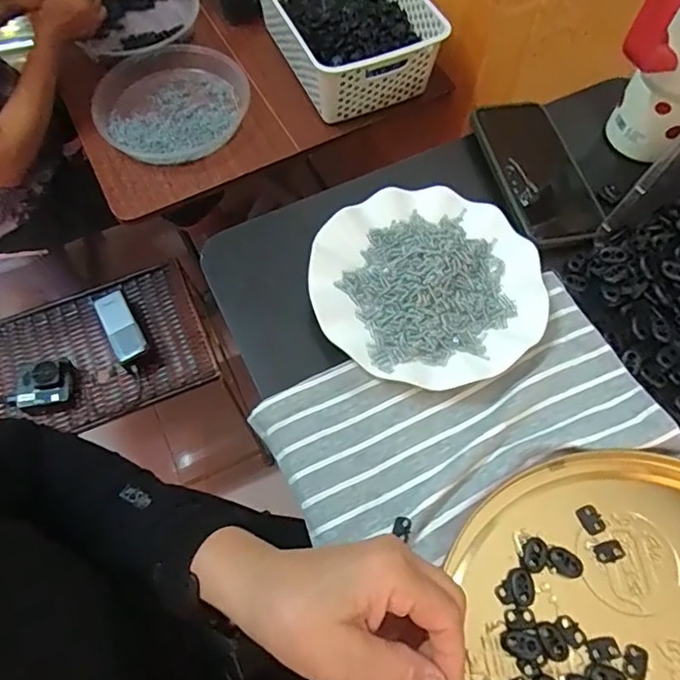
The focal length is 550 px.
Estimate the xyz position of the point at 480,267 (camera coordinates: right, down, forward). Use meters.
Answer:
(0.117, -0.062, 0.465)

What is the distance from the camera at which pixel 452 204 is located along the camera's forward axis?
1.586 feet

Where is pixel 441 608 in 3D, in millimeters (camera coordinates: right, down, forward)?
(50, 136, 290)

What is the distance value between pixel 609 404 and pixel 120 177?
711mm

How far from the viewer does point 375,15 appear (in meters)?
0.83

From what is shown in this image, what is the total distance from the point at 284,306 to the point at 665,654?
1.248 feet

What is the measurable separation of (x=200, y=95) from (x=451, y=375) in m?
0.68

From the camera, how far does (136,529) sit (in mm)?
334

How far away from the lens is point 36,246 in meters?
0.96

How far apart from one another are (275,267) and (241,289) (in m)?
0.04

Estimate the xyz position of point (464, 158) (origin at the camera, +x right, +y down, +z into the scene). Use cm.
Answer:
(12.2, -18.1, 54.3)

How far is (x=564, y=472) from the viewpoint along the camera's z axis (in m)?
0.40

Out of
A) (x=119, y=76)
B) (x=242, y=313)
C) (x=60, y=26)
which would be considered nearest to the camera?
(x=242, y=313)

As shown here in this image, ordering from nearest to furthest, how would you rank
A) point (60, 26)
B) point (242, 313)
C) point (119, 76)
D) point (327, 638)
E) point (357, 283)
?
point (327, 638) → point (357, 283) → point (242, 313) → point (60, 26) → point (119, 76)

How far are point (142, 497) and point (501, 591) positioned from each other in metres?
0.24

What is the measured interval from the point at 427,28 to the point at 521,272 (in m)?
0.54

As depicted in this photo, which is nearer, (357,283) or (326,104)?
(357,283)

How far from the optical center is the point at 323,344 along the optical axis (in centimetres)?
55.5

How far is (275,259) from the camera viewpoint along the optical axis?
512 mm

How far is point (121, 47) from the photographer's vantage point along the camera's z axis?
892 mm

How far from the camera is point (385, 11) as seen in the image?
837 millimetres

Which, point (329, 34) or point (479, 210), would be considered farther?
point (329, 34)

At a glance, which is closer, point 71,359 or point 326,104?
point 326,104
